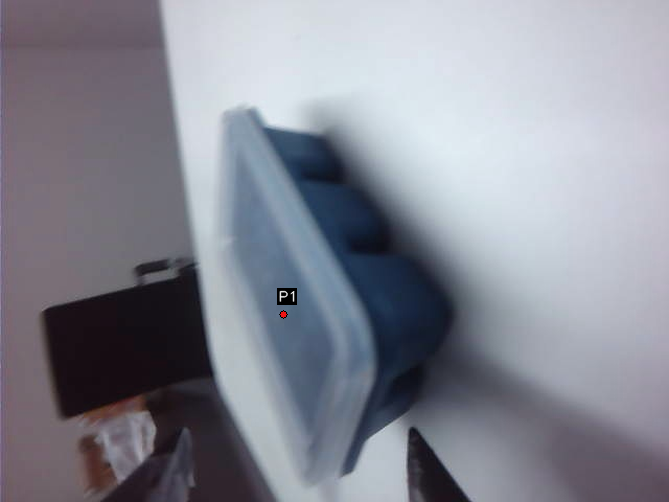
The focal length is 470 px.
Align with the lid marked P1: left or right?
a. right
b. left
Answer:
b
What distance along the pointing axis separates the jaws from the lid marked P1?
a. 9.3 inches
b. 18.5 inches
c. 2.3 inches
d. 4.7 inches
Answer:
c
